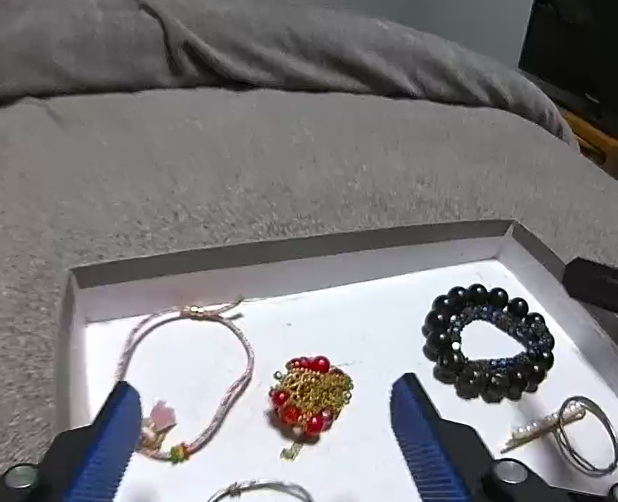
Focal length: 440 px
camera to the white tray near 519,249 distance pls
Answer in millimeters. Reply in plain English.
Looking through the camera, the white tray near 519,249 is about 295 millimeters away.
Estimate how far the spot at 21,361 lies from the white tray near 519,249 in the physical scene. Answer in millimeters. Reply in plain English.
The distance of the white tray near 519,249 from the spot at 21,361 is about 321 millimeters.
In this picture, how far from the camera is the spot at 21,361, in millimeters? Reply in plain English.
The distance between the lens and the spot at 21,361 is 178 millimeters.
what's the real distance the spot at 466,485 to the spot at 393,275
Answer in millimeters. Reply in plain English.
Measured point to point, the spot at 466,485 and the spot at 393,275 are 205 millimeters apart.
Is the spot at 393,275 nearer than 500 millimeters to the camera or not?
Yep.
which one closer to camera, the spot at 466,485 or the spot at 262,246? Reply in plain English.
Measured from the camera, the closer of the spot at 466,485 and the spot at 262,246 is the spot at 466,485.
